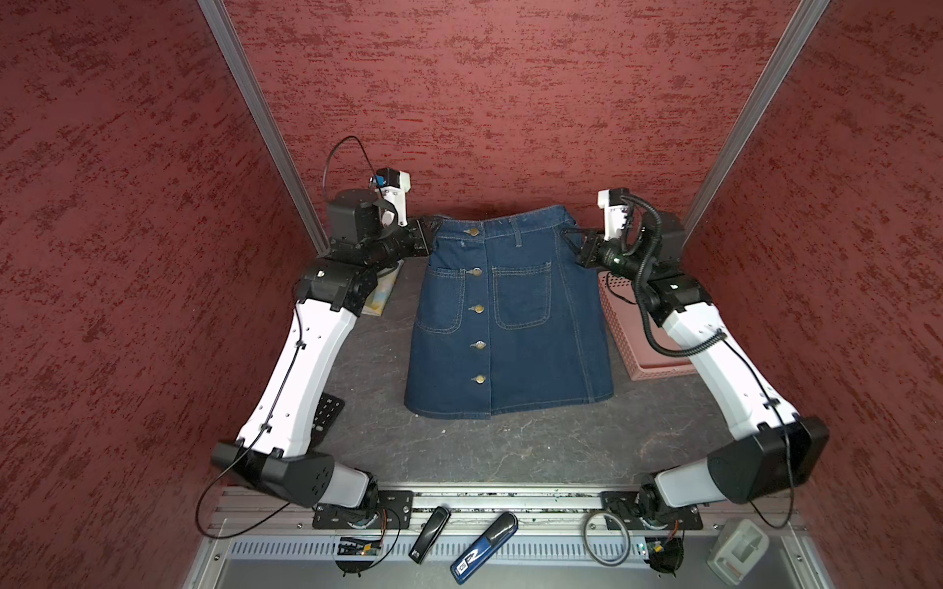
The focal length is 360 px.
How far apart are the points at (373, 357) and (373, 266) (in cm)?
55.7
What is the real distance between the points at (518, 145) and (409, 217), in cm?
50.8
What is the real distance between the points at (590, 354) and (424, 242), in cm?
41.9
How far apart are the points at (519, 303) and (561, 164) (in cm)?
48.7
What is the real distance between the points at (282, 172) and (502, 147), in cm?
61.1
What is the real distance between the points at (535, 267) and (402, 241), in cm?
28.3
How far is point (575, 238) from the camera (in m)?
0.709
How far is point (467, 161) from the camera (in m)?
0.986
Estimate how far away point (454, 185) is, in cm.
104.8
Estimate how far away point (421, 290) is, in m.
0.727
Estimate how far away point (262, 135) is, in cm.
90.5
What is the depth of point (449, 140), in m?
0.941
